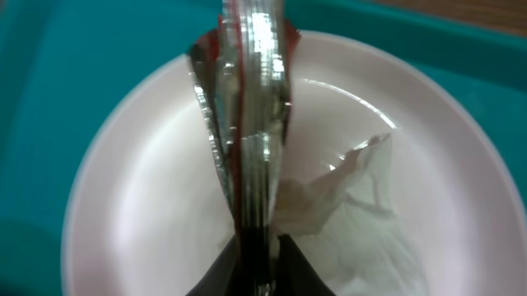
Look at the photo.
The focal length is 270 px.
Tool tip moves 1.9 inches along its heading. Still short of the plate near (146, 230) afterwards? No
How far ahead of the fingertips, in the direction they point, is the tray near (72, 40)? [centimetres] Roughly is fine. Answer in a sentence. Ignoring sideways offset, the tray near (72, 40) is ahead of the fingertips along the approach axis by 9 centimetres.
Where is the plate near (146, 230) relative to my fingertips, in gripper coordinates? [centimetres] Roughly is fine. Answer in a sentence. Using the gripper's own axes, the move from the fingertips to the plate near (146, 230) is 6 centimetres to the left, 2 centimetres down and 3 centimetres forward.
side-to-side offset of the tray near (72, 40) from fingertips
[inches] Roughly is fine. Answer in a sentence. Taken left-right from the claw, the tray near (72, 40) is located 4 inches to the left.
